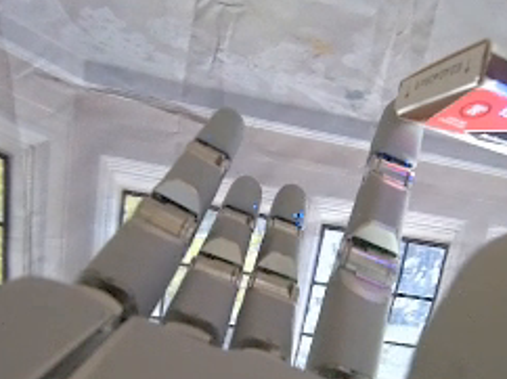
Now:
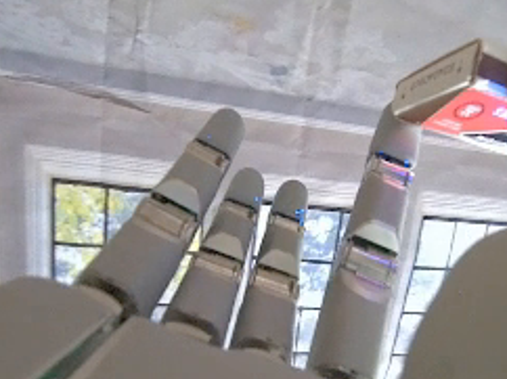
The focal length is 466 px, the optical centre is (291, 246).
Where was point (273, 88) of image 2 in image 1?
[347, 113]
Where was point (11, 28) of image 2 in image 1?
[99, 42]
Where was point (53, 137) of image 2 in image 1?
[128, 149]
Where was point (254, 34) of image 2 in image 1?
[332, 57]
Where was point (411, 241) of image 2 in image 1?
hidden
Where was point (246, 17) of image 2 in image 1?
[324, 40]
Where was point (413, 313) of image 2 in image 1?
hidden
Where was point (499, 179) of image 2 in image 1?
out of view
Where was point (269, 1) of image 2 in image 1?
[348, 25]
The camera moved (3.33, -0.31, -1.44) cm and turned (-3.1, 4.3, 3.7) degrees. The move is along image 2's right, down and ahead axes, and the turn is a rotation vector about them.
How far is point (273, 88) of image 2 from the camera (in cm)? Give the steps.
In image 1: (347, 113)
Lens distortion: small, but non-square pixels can throw off triangulation
Depth by eye ≈ 53.1 cm
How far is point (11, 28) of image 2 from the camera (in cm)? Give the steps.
In image 1: (99, 42)
Lens distortion: small, but non-square pixels can throw off triangulation
Depth by eye ≈ 45.1 cm
